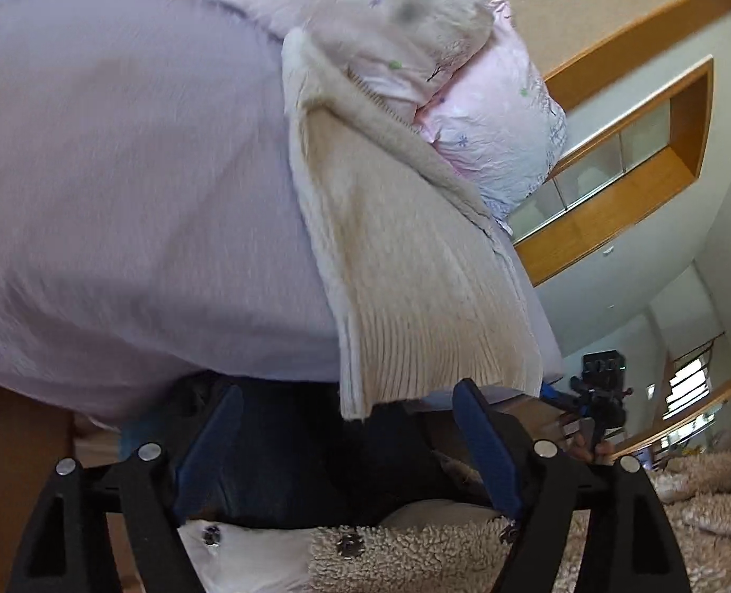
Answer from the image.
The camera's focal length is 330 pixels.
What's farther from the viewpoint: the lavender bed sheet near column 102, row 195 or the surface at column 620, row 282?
Looking at the lavender bed sheet near column 102, row 195 and the surface at column 620, row 282, the one further back is the surface at column 620, row 282.
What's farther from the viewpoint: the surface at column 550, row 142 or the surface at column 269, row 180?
Looking at the surface at column 550, row 142 and the surface at column 269, row 180, the one further back is the surface at column 550, row 142.
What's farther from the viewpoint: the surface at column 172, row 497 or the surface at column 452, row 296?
Looking at the surface at column 172, row 497 and the surface at column 452, row 296, the one further back is the surface at column 452, row 296.
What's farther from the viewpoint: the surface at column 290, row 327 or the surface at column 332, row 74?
Looking at the surface at column 290, row 327 and the surface at column 332, row 74, the one further back is the surface at column 332, row 74.
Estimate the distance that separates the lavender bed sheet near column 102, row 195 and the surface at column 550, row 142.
The Euclidean distance from the lavender bed sheet near column 102, row 195 to the surface at column 550, row 142 measures 87.0 cm.
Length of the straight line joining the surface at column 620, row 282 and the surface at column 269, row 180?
The direct distance between the surface at column 620, row 282 and the surface at column 269, row 180 works out to 353.0 cm.
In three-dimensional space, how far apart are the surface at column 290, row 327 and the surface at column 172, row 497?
From the surface at column 290, row 327 to the surface at column 172, row 497 it is 8.3 cm.
